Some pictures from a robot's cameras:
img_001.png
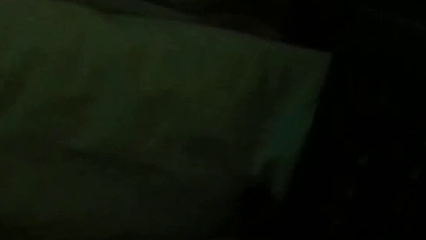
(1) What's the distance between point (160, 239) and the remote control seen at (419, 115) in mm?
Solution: Point (160, 239) and the remote control seen at (419, 115) are 86 millimetres apart.
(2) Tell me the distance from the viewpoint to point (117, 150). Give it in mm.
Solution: The estimated depth of point (117, 150) from the camera is 159 millimetres.
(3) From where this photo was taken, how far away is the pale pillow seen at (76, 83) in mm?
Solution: The distance between the lens and the pale pillow seen at (76, 83) is 155 millimetres.
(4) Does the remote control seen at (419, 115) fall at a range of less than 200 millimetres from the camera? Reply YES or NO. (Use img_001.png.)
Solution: YES
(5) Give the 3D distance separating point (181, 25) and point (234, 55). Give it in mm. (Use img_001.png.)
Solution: As the crow flies, point (181, 25) to point (234, 55) is 17 millimetres.
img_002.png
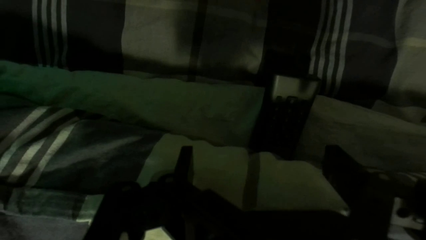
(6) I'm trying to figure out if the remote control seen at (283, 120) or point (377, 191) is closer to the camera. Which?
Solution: In the comparison between the remote control seen at (283, 120) and point (377, 191), the closer to the camera is point (377, 191).
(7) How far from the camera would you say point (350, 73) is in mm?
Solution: From where the picture was taken, point (350, 73) is about 294 millimetres away.
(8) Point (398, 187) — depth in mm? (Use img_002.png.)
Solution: From the look of it, point (398, 187) is 112 millimetres from the camera.
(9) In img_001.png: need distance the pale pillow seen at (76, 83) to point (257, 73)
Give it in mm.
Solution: The real-world distance between the pale pillow seen at (76, 83) and point (257, 73) is approximately 50 millimetres.
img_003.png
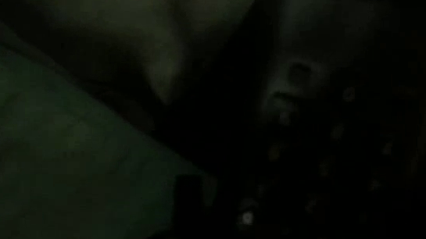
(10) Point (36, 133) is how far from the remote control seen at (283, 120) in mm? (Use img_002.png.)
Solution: In the real scene, the remote control seen at (283, 120) and point (36, 133) are separated by 217 millimetres, point to point.
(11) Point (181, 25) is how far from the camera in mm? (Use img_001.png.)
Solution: Looking through the camera, point (181, 25) is about 161 millimetres away.
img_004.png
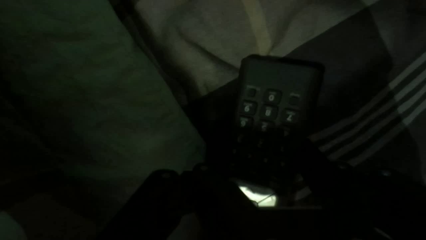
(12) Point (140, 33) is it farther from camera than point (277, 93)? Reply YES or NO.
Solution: YES
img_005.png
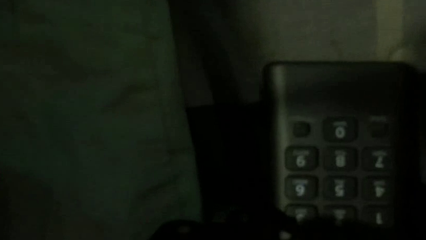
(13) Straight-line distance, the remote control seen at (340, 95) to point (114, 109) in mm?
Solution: From the remote control seen at (340, 95) to point (114, 109) it is 78 millimetres.
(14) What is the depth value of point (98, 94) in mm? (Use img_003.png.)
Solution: From where the picture was taken, point (98, 94) is about 186 millimetres away.
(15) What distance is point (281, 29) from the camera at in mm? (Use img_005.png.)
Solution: The depth of point (281, 29) is 142 millimetres.
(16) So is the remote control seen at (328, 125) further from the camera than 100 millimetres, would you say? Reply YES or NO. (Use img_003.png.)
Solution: YES
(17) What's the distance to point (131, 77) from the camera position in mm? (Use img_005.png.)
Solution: From the lens, point (131, 77) is about 137 millimetres away.
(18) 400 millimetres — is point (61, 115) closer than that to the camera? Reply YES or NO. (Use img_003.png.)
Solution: YES
